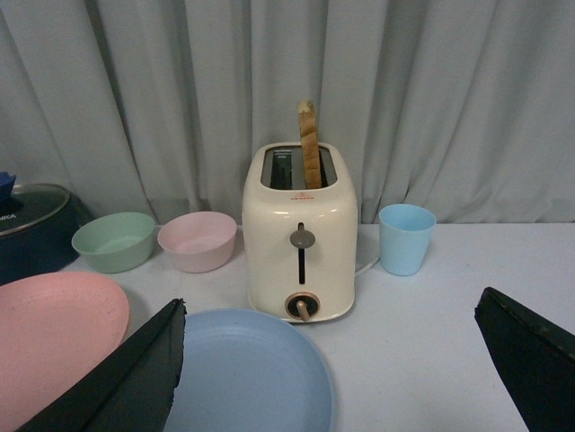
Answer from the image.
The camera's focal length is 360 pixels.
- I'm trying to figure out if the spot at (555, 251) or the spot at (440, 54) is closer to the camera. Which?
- The spot at (440, 54)
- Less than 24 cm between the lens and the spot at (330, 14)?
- No
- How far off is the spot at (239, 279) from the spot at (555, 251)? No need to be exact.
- 49 cm
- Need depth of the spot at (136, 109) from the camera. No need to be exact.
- 50 cm
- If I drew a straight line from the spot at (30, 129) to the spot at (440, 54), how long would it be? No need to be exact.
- 58 cm
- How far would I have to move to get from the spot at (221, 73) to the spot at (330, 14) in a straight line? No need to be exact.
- 15 cm
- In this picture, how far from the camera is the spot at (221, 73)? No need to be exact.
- 46 cm
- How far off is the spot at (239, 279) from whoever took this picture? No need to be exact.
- 50 cm
